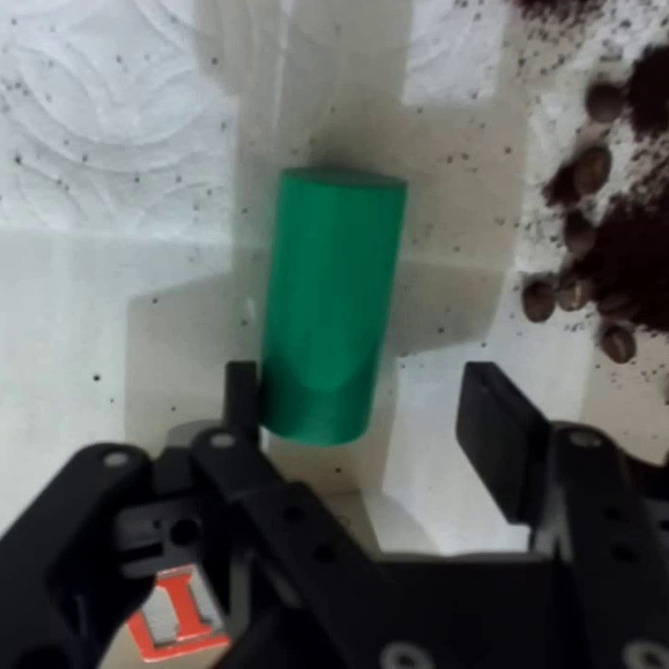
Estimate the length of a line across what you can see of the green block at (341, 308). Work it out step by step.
Real size ≈ 2.8 cm
Opposite edges: (264, 298), (388, 315)
Size in the image = √((388 - 264)² + (315 - 298)²) = 125 px
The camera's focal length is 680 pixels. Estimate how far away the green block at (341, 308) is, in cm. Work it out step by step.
Distance from the camera = focal length × real size / size in the image = 680 × 2.8 / 125 = 15.2 cm
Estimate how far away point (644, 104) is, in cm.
15.9
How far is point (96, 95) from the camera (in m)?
0.155
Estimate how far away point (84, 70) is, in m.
0.153
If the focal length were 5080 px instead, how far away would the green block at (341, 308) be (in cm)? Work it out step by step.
Distance from the camera = focal length × real size / size in the image = 5080 × 2.8 / 125 = 113.8 cm
